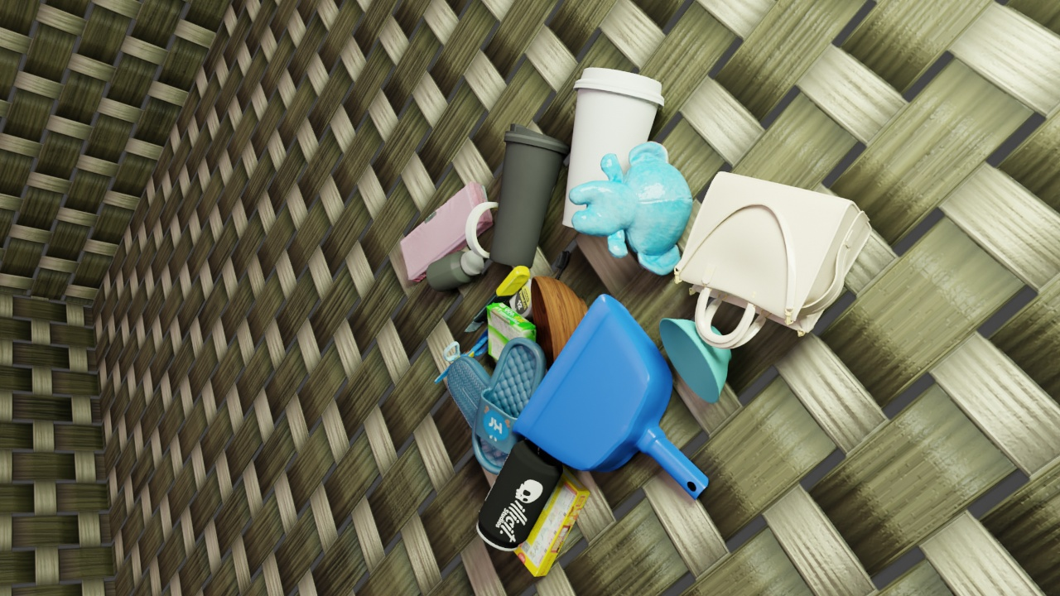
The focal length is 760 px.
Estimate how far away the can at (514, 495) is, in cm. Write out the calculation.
Opposite edges: (542, 451), (492, 546)
True span across the line of sight ~ 15.5 cm
Apparent span = sqrt((542 - 492)**2 + (546 - 451)**2) = 107 px
Distance = focal length * true span / apparent span = 760 * 15.5 / 107 = 110.1 cm
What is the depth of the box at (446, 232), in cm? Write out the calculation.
Opposite edges: (404, 263), (487, 197)
True span across the line of sight ~ 19.8 cm
Apparent span = sqrt((487 - 404)**2 + (263 - 197)**2) = 106 px
Distance = focal length * true span / apparent span = 760 * 19.8 / 106 = 142.0 cm
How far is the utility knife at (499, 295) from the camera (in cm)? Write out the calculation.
Opposite edges: (526, 266), (472, 332)
True span across the line of sight ~ 14.2 cm
Apparent span = sqrt((526 - 472)**2 + (332 - 266)**2) = 85 px
Distance = focal length * true span / apparent span = 760 * 14.2 / 85 = 127.0 cm
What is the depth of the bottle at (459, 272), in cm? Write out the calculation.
Opposite edges: (428, 284), (484, 258)
True span across the line of sight ~ 11.1 cm
Apparent span = sqrt((484 - 428)**2 + (284 - 258)**2) = 62 px
Distance = focal length * true span / apparent span = 760 * 11.1 / 62 = 136.1 cm
